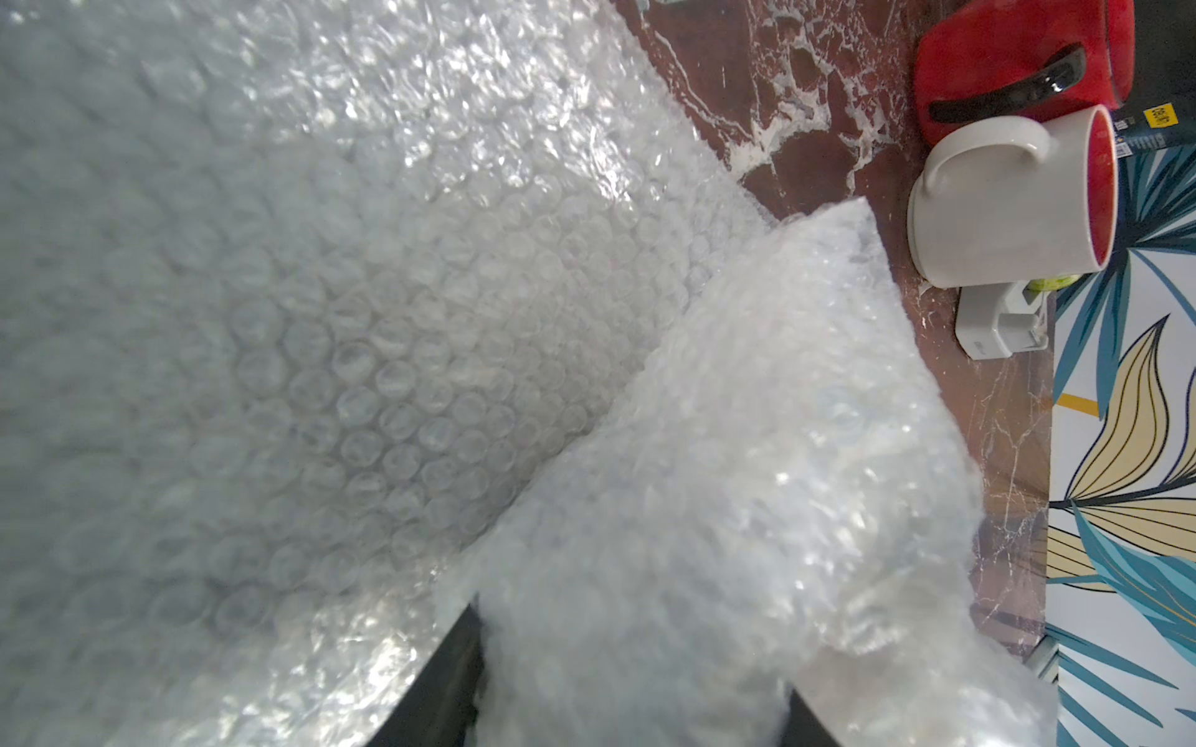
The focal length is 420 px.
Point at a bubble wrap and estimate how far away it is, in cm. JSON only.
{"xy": [367, 229], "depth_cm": 10.6}
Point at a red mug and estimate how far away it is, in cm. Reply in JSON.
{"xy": [1031, 58], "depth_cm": 22.7}
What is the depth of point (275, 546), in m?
0.102
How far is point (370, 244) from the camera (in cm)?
10.6
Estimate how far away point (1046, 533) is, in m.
0.509
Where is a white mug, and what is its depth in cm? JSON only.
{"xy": [1011, 216], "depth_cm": 23.8}
